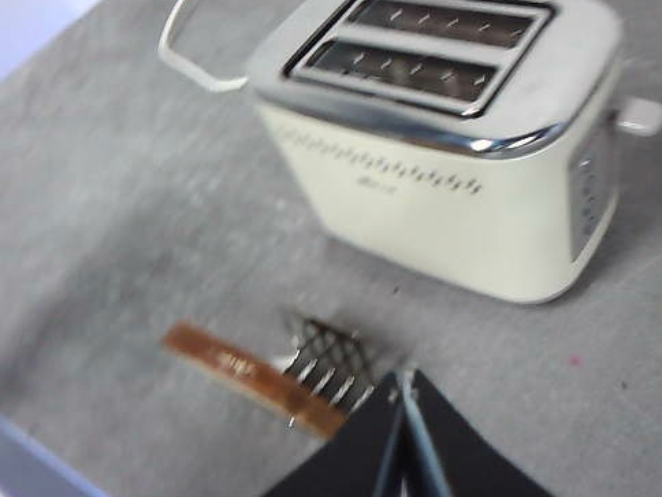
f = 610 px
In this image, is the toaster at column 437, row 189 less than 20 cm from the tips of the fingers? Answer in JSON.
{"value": false}
